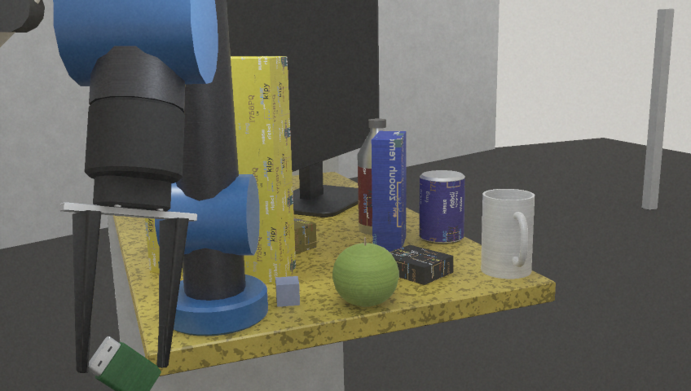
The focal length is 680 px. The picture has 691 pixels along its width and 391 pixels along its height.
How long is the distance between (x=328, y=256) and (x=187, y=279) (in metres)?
0.302

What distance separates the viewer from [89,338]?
0.500 m

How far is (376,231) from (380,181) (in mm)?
81

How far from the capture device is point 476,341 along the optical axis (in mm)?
2429

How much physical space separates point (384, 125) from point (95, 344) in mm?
1766

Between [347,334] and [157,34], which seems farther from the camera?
[347,334]

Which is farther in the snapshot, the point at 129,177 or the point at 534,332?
the point at 534,332

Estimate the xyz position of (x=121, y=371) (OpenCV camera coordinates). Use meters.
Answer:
(-0.168, 0.132, 0.513)

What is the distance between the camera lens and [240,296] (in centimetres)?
81.1

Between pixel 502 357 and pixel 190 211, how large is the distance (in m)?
1.775

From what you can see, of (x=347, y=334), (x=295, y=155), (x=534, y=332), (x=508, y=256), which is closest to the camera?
(x=347, y=334)

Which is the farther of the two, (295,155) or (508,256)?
(295,155)

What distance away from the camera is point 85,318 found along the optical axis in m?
0.498

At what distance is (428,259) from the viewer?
0.957m

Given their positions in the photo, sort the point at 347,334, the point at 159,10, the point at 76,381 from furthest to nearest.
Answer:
the point at 76,381
the point at 347,334
the point at 159,10

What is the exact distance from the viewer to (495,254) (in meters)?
0.950

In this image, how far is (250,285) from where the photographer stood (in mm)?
848

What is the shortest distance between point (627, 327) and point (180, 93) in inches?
93.28

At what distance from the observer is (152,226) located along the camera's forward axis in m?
0.987

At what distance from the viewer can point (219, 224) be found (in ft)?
2.523

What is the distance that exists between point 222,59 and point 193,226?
0.189 m

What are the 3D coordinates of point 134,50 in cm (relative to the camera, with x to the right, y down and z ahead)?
(-16.1, -11.1, 51.9)

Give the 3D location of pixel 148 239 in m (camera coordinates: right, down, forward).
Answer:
(-0.287, 0.064, 0.995)
